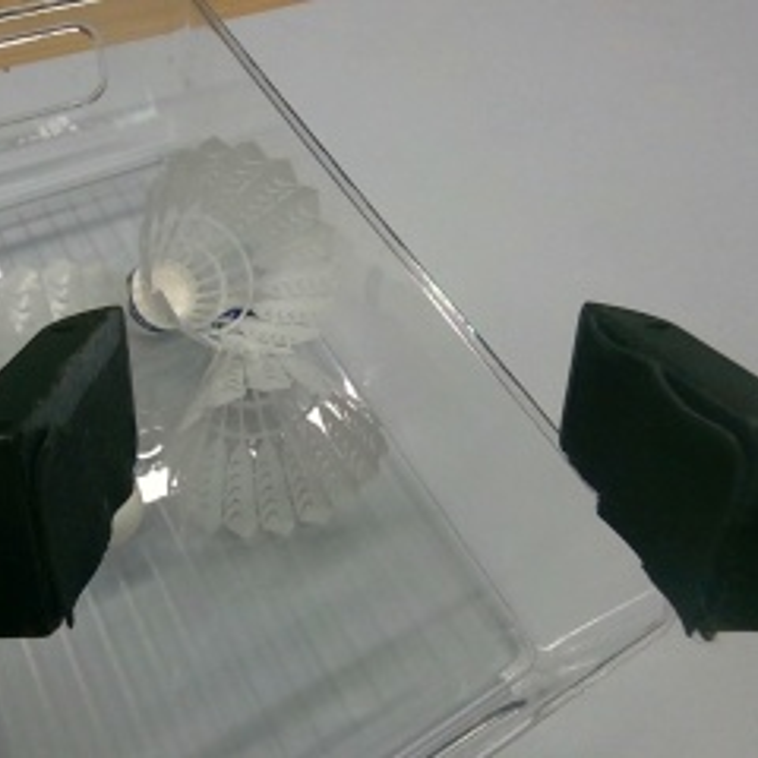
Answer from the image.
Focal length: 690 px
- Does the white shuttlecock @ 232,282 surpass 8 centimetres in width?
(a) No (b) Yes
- a
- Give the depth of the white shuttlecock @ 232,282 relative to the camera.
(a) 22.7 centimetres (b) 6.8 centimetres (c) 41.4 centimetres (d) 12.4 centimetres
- a
